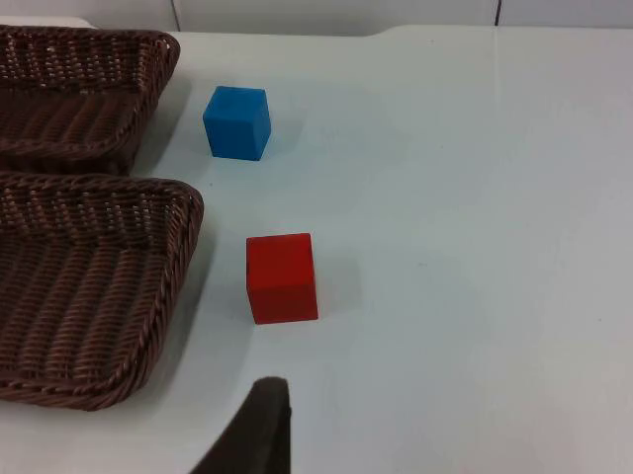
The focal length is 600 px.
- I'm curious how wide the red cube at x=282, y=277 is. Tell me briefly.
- The width of the red cube at x=282, y=277 is 4.8cm.
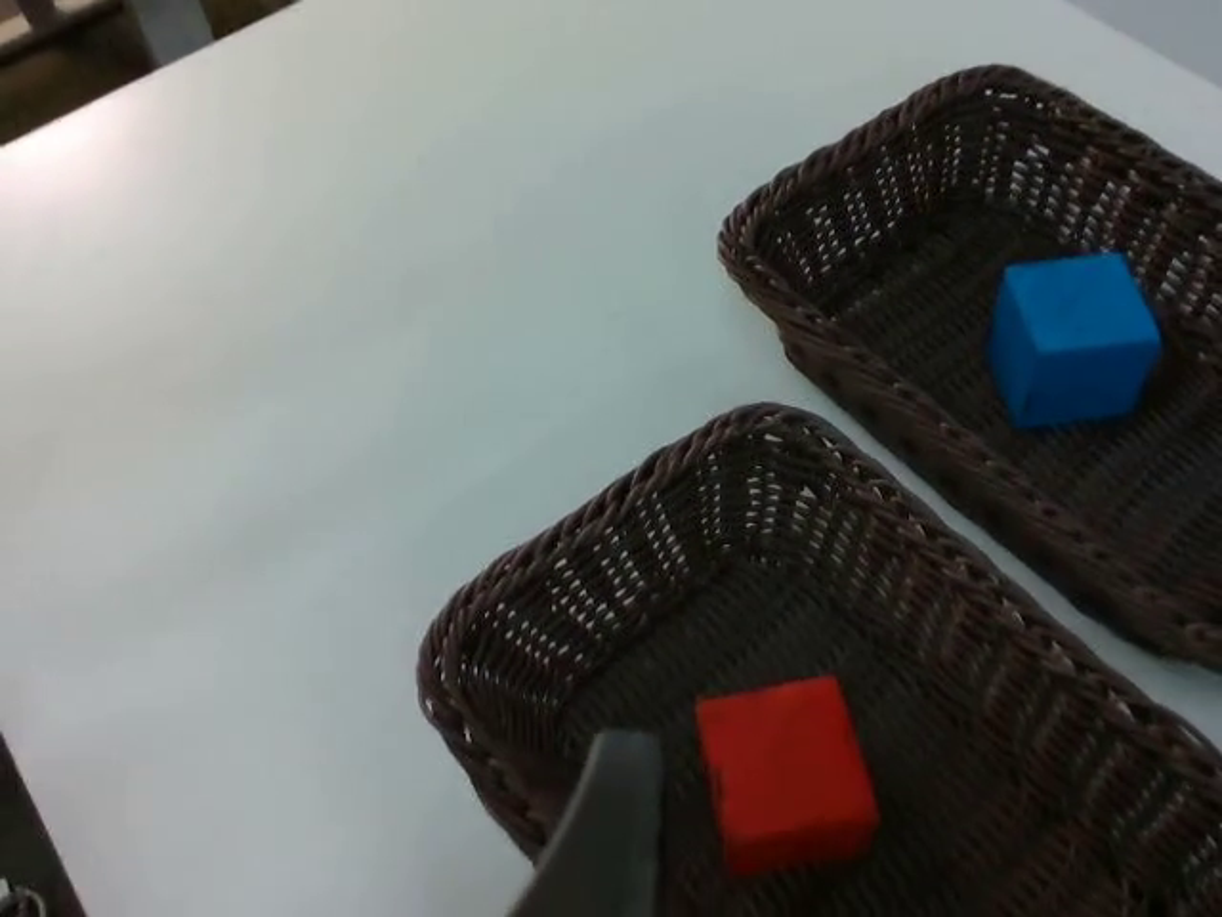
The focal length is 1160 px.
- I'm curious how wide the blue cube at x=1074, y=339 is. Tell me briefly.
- The width of the blue cube at x=1074, y=339 is 7.4cm.
